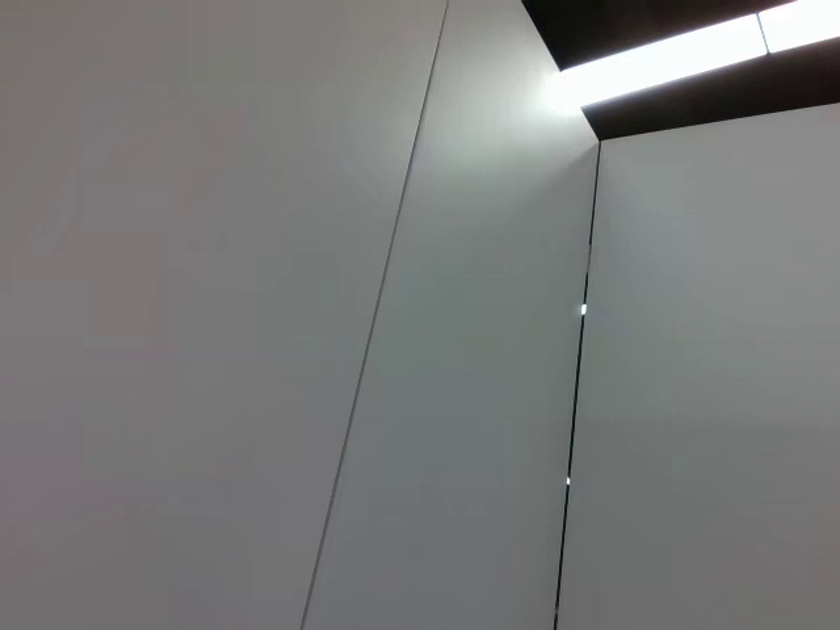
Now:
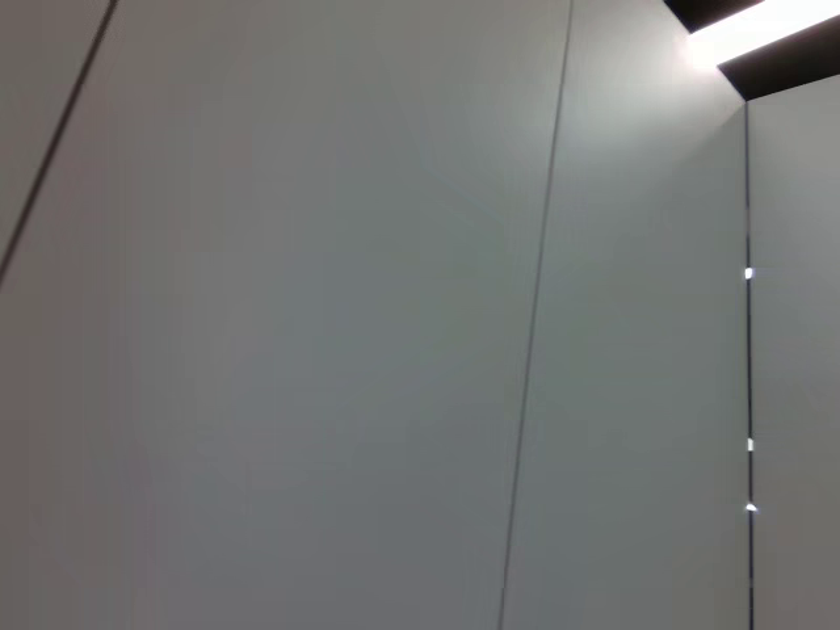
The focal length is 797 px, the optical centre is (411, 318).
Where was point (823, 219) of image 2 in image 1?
[658, 266]
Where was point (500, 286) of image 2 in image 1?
[343, 297]
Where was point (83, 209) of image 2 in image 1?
out of view
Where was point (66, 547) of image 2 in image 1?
out of view
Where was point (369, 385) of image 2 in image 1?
[177, 396]
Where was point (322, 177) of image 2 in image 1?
[145, 146]
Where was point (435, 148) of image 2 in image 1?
[286, 135]
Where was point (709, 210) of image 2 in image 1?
[556, 243]
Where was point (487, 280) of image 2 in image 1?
[329, 288]
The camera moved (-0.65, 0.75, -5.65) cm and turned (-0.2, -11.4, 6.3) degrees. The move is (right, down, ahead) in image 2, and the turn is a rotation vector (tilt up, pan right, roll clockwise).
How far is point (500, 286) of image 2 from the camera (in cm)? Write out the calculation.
In image 1: (343, 297)
Lens distortion: small
Corrected for the turn = (343, 297) rotated by (0.2, 11.4, -6.3) degrees = (500, 293)
Disparity in y = 293 − 286 = 7 px, too small to triangulate
Depth by eye ≈ 63.7 cm
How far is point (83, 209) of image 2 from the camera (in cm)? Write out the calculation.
In image 1: out of view, so can't triangulate
Depth by eye ≈ 38.7 cm
